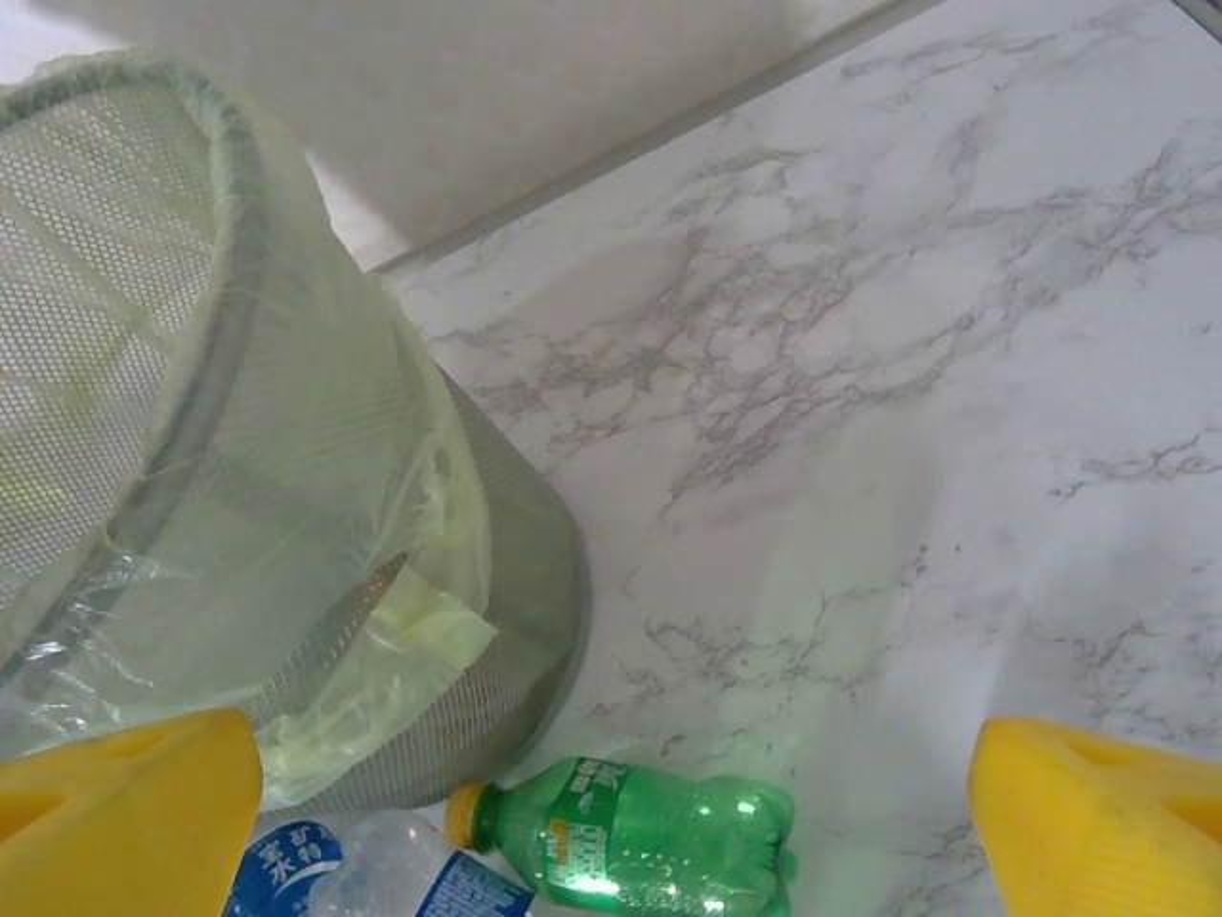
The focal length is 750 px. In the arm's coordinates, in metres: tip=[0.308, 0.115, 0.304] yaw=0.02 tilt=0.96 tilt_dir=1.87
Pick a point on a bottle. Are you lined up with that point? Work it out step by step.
Bottle: pixel (608, 839)
Going straight down, the gripper lands at: (858, 824)
Gap right in the picture: about -0.094 m
Gap up in the picture: about -0.007 m
Picture right, in the arm's axes = (cos(yaw), sin(yaw)) = (cos(0.02), sin(0.02)) = (1.000, 0.020)
Picture up, in the arm's axes = (-sin(yaw), cos(yaw)) = (-0.020, 1.000)
Move = gap right * picture right + gap up * picture up = -0.094 * (1.000, 0.020) + (-0.007) * (-0.020, 1.000) = (-0.094, -0.009) m
Goal = tip + move = (0.308, 0.115) + (-0.094, -0.009) = (0.214, 0.106) m
Length of the move = sqrt((-0.094)^2 + (-0.009)^2) = 0.094 m
Lined up (within 0.02 m)? 0.094 >= 0.02, so no
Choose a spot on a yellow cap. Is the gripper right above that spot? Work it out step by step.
Yellow cap: pixel (461, 812)
Going straight down, the gripper lands at: (858, 824)
Gap right in the picture: about -0.174 m
Gap up in the picture: about 0.004 m
Picture right, in the arm's axes = (cos(yaw), sin(yaw)) = (cos(0.02), sin(0.02)) = (1.000, 0.020)
Picture up, in the arm's axes = (-sin(yaw), cos(yaw)) = (-0.020, 1.000)
Move = gap right * picture right + gap up * picture up = -0.174 * (1.000, 0.020) + 0.004 * (-0.020, 1.000) = (-0.174, 0.001) m
Goal = tip + move = (0.308, 0.115) + (-0.174, 0.001) = (0.134, 0.116) m
Length of the move = sqrt((-0.174)^2 + 0.001^2) = 0.174 m
Lined up (within 0.02 m)? 0.174 >= 0.02, so no
